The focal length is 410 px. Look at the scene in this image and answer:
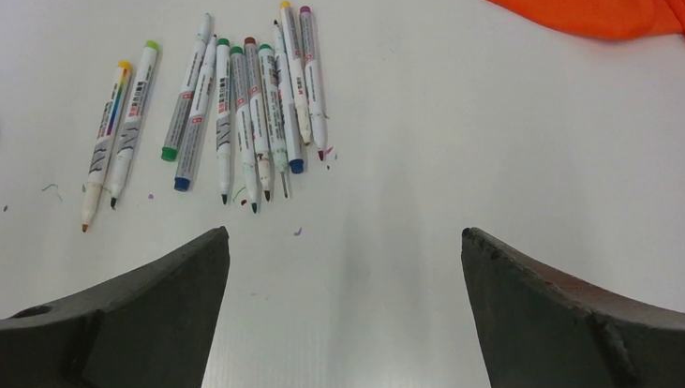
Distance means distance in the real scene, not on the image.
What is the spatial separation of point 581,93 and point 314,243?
23.9cm

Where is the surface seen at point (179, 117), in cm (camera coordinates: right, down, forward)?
(-11.8, -5.5, 29.5)

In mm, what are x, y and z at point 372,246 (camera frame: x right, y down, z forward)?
(20, 35, 274)

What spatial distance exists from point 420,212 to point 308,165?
8.6 centimetres

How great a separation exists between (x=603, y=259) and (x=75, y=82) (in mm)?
408

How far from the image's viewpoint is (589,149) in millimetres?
298

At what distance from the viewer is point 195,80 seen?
0.31 m

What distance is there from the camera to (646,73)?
320 mm

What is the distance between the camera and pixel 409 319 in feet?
0.85

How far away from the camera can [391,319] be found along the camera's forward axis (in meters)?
0.26

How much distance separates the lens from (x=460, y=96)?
0.31 metres

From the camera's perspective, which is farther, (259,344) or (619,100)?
(619,100)

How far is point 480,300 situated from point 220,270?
85mm

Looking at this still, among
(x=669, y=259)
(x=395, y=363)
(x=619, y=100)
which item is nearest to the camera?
(x=395, y=363)

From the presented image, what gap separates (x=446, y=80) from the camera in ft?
1.04

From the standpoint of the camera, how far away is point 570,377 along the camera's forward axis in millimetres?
76

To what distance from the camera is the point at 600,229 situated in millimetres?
279

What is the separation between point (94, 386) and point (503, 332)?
9.5 cm

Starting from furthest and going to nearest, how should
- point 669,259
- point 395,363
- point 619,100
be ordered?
point 619,100 > point 669,259 > point 395,363

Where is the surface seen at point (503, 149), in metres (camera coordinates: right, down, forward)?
(0.119, -0.033, 0.297)

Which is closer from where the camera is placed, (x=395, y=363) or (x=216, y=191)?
(x=395, y=363)

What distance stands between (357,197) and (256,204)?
7.0 centimetres

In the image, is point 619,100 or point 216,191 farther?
point 619,100
